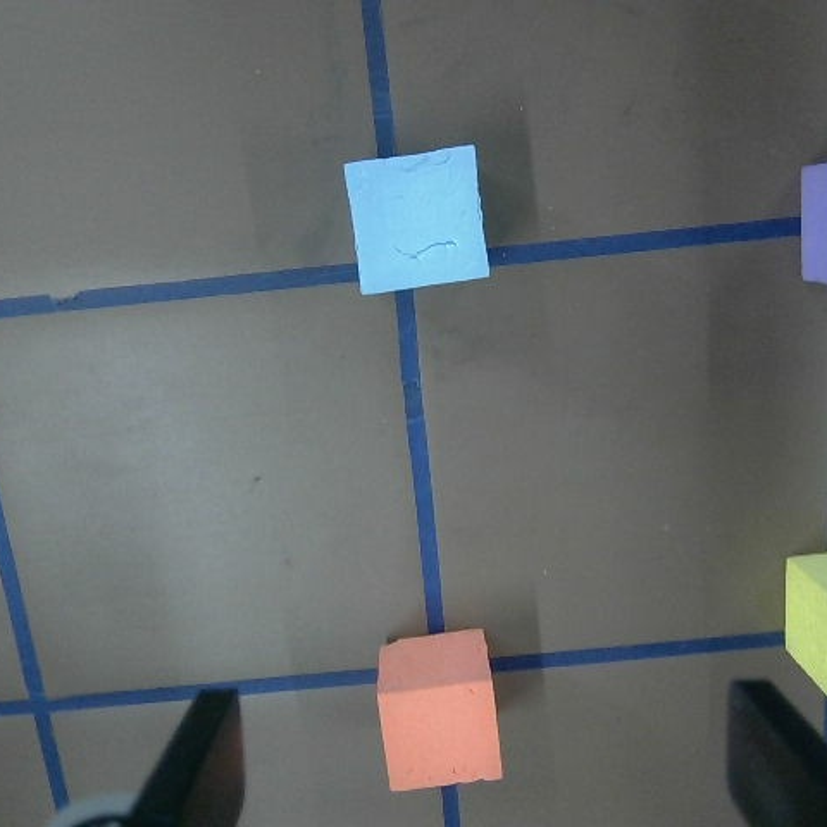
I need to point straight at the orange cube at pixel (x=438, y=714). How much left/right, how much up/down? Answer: 0.1 inches left and 5.1 inches down
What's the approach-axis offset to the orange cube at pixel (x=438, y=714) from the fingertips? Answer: ~9.8 inches
